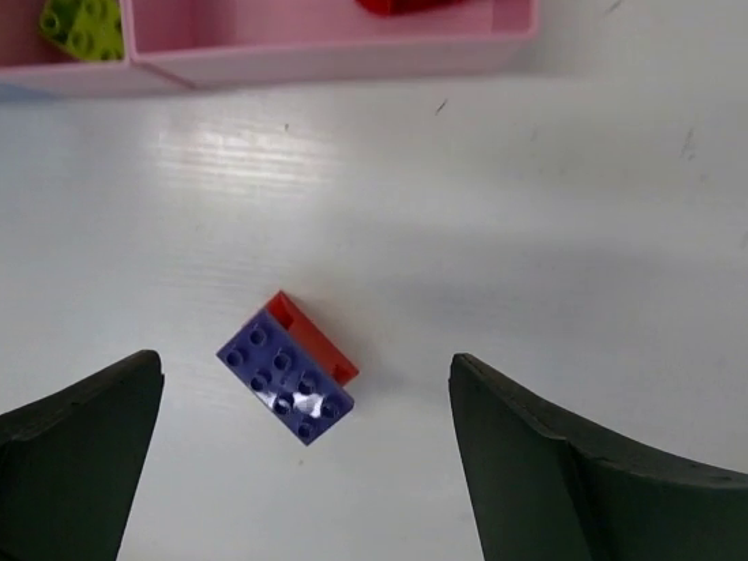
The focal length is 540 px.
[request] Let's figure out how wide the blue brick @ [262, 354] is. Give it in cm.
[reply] 3.2 cm.
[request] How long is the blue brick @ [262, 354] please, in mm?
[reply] 62 mm.
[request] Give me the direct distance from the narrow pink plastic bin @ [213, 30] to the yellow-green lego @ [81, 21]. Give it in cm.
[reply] 6.1 cm.
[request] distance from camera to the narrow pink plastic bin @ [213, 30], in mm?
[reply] 260 mm.
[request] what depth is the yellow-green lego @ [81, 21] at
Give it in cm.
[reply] 24.9 cm.
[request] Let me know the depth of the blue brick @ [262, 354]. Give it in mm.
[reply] 252 mm.
